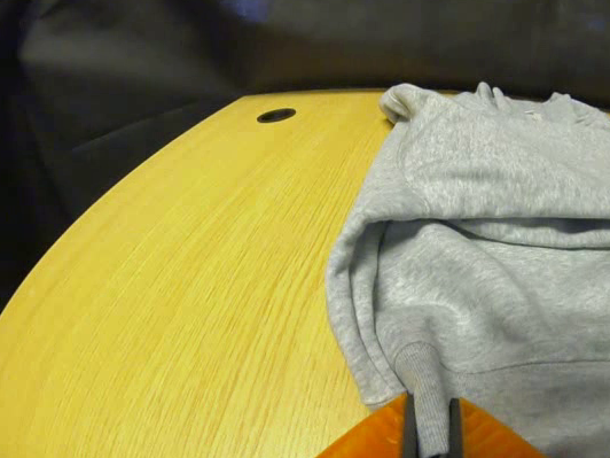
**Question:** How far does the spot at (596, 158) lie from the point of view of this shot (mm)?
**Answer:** about 226 millimeters

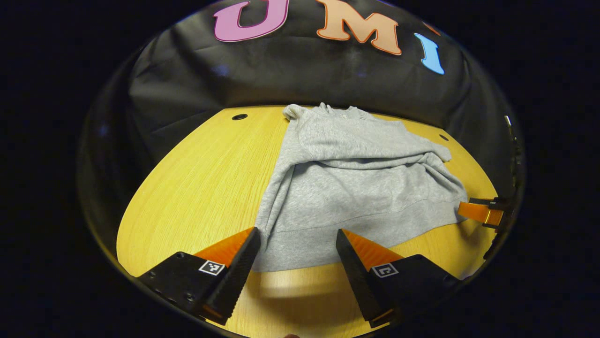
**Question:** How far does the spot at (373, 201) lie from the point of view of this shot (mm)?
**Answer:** about 183 millimeters

